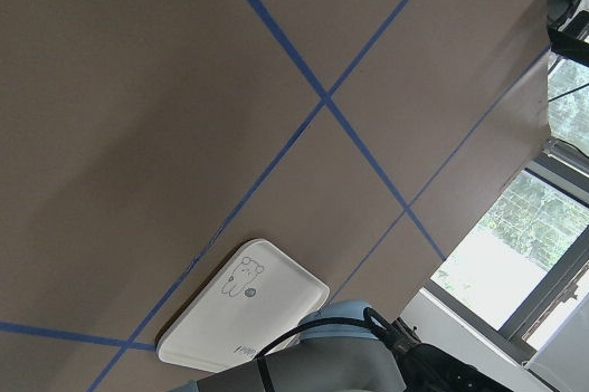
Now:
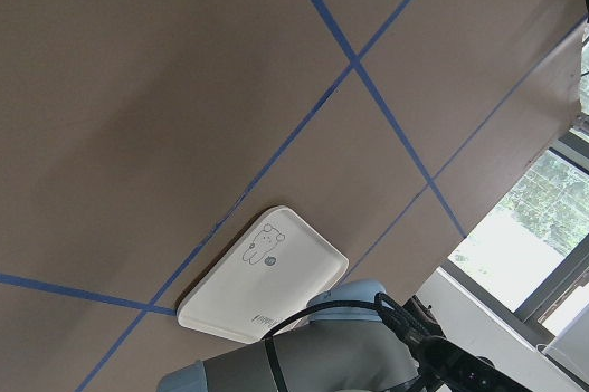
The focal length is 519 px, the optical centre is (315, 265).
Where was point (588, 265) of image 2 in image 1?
[569, 281]
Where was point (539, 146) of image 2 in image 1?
[512, 170]
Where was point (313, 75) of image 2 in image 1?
[285, 113]
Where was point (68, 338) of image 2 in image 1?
[47, 379]
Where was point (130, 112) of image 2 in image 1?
[104, 156]
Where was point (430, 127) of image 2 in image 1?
[404, 157]
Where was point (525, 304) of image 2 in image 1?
[509, 322]
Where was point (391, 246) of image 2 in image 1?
[371, 272]
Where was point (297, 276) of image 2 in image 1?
[278, 306]
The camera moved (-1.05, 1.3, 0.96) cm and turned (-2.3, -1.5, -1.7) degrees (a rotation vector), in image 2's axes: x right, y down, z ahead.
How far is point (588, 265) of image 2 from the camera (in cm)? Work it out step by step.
Same point in image 1: (569, 281)
Lens distortion: small
Corrected for the turn = (569, 281) rotated by (2.3, 1.5, 1.7) degrees = (586, 268)
Shift in y = 268 - 265 = 3 px, too small to triangulate
Depth by eye ≈ 247.5 cm
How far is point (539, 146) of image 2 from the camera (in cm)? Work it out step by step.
Same point in image 1: (512, 170)
Lens distortion: small
Corrected for the turn = (512, 170) rotated by (2.3, 1.5, 1.7) degrees = (532, 153)
Shift in x = 532 - 539 = -7 px, too small to triangulate
Depth by eye ≈ 121.9 cm
